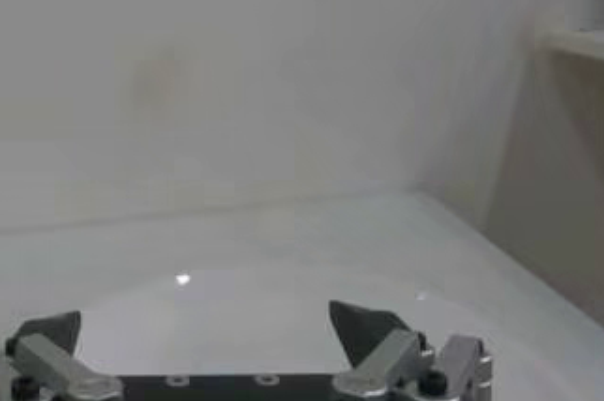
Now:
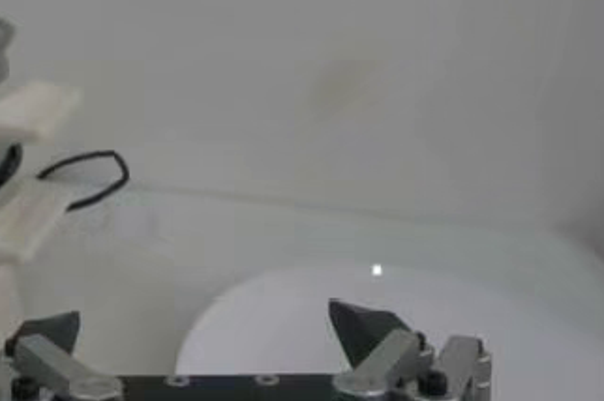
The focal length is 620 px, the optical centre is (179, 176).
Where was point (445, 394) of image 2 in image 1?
on the gripper
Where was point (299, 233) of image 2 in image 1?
[141, 250]
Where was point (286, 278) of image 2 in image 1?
[114, 307]
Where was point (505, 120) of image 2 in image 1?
[332, 90]
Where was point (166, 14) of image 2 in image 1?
out of view
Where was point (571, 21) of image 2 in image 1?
out of view
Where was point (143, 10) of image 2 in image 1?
out of view
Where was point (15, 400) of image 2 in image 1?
on the gripper
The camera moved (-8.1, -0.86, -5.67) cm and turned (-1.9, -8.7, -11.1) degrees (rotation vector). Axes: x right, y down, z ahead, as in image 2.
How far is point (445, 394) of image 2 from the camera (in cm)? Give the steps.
Match in image 1: it moves with the camera, so can't triangulate
Depth ~ 14.5 cm
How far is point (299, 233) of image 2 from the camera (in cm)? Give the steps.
Match in image 1: (141, 250)
Lens distortion: small
Corrected for the turn = (141, 250) rotated by (1.9, 8.7, 11.1) degrees = (223, 230)
Disparity in x = 223 - 299 = -76 px
Pixels from centre = 223 - 179 = 44 px
Depth = (focal length * move right - pixels from centre * move ahead) / disparity = (620 * (-8.1) - 44 * (-5.67)) / (-76) = (-5022 - (-249.48)) / (-76) = -4772.52 / (-76) = 62.8 cm
